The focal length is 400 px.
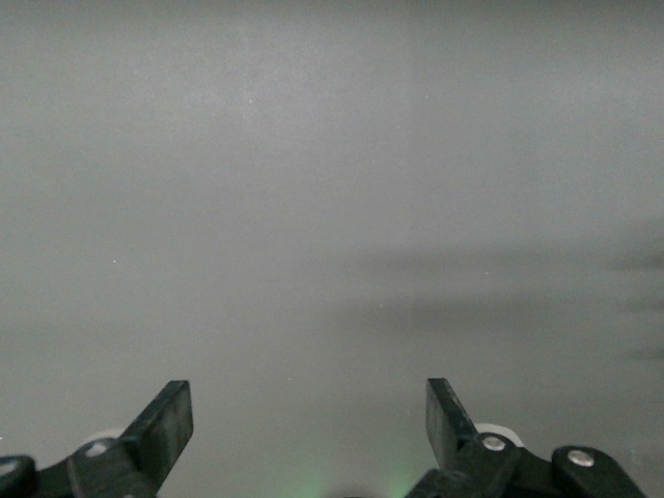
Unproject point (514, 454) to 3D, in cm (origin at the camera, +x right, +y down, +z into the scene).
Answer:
(4.5, 5.1, 10.1)

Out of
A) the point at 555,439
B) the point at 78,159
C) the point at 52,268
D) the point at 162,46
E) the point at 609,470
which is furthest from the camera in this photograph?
the point at 555,439

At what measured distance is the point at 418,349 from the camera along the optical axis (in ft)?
1.953

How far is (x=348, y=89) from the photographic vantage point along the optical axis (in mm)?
515

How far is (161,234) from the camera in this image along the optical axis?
56.4 cm

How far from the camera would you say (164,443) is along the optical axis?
12.8 cm

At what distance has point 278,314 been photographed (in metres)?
0.588

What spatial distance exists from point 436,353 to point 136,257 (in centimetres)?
45.7

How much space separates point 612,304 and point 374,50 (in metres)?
0.487

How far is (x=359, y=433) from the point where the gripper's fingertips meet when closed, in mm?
518

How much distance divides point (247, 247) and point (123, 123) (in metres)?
0.230

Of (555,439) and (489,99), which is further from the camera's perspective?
(555,439)

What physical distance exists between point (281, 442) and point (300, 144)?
459mm

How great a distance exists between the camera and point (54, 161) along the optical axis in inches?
21.38

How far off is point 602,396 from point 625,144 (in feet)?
1.222

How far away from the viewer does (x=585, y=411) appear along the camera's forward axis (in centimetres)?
61.3

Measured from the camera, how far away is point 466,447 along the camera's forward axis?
0.108 meters

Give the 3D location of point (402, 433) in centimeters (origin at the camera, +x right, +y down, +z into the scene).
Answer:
(10.5, 28.2, 62.9)

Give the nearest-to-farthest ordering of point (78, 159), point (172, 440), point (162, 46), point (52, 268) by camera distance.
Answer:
point (172, 440), point (162, 46), point (78, 159), point (52, 268)

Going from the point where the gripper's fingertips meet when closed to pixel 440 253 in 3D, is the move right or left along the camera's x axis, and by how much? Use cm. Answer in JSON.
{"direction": "right", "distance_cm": 15.7}

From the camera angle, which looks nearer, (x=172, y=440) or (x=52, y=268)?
(x=172, y=440)

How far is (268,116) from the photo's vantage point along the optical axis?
0.525 m

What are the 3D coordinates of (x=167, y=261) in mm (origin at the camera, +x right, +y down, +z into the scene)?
(-240, 12, 573)

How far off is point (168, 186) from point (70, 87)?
17.5 cm

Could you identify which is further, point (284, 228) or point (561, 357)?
point (561, 357)

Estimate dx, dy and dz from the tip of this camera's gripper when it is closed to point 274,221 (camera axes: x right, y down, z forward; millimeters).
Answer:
(-74, -106, 392)

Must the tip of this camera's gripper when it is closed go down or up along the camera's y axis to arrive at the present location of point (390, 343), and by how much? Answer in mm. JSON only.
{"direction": "down", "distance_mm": 71}
